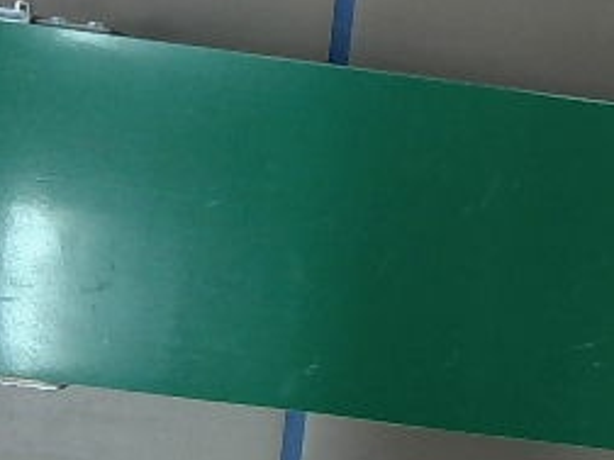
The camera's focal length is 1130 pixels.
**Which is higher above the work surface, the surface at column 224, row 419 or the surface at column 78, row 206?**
It's the surface at column 78, row 206.

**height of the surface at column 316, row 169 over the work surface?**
Its height is 7.4 cm.

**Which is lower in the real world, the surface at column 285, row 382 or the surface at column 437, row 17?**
It's the surface at column 437, row 17.

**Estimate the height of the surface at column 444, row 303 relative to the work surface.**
Its height is 7.5 cm.

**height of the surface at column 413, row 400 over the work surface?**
It's 7.4 cm up.

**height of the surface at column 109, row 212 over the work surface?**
Its height is 7.3 cm.

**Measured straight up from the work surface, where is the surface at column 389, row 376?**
Its height is 7.4 cm.

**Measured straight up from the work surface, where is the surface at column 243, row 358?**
Its height is 7.3 cm.

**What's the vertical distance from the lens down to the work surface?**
The camera is at 55.1 cm.

